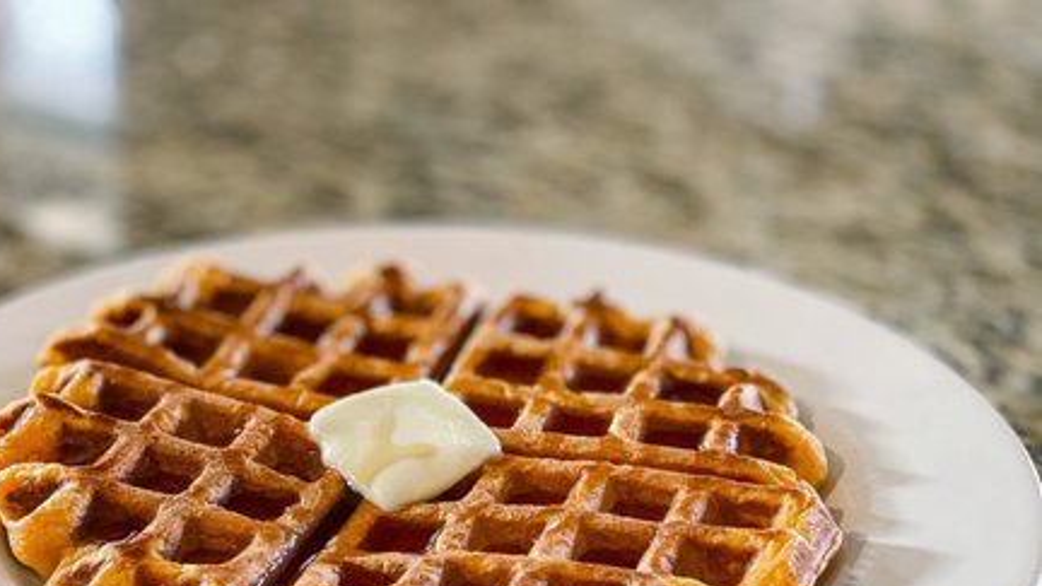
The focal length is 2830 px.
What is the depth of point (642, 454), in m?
0.619
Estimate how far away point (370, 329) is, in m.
0.684
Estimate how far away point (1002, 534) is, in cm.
58.6
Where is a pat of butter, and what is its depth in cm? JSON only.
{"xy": [401, 442], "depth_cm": 60.7}
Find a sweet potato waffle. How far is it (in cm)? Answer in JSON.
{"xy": [432, 582], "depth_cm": 57.2}
